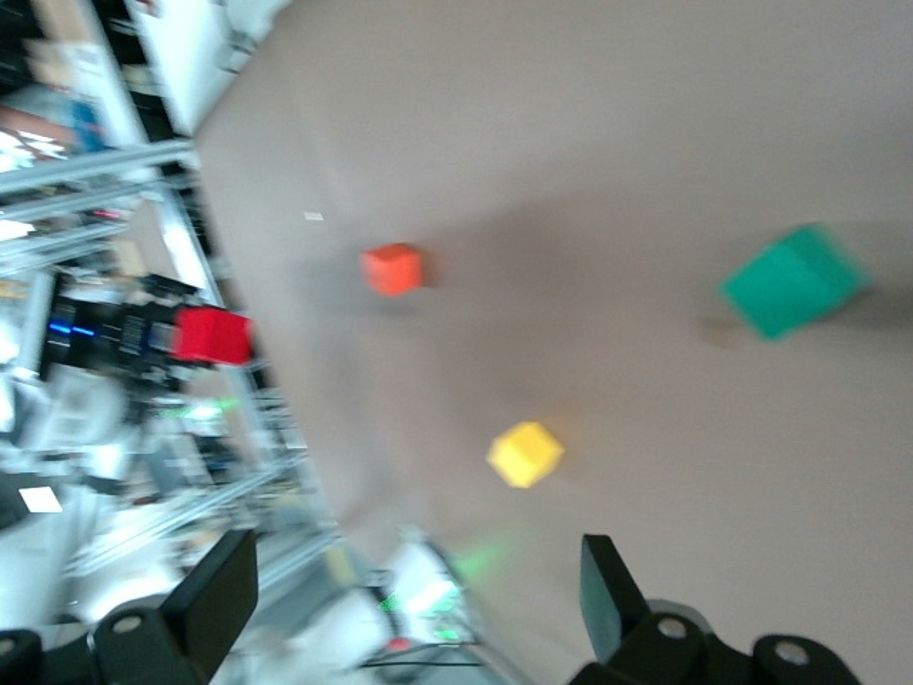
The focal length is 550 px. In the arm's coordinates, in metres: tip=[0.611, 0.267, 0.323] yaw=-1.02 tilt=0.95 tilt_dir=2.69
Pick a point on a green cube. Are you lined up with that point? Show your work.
Green cube: at (803, 277)
Spot straight below the gripper: (802, 276)
Gap right in the picture: about 0.001 m
Gap up in the picture: about -0.001 m
Picture right, in the arm's axes = (cos(yaw), sin(yaw)) = (cos(-1.02), sin(-1.02)) = (0.523, -0.852)
Picture up, in the arm's axes = (-sin(yaw), cos(yaw)) = (0.852, 0.523)
Move = gap right * picture right + gap up * picture up = 0.001 * (0.523, -0.852) + (-0.001) * (0.852, 0.523) = (0.000, -0.001) m
Target = tip + move = (0.611, 0.267) + (0.000, -0.001) = (0.611, 0.266) m
Distance to move = sqrt(0.000^2 + (-0.001)^2) = 0.001 m
Lined up (within 0.02 m)? 0.001 < 0.02, so yes
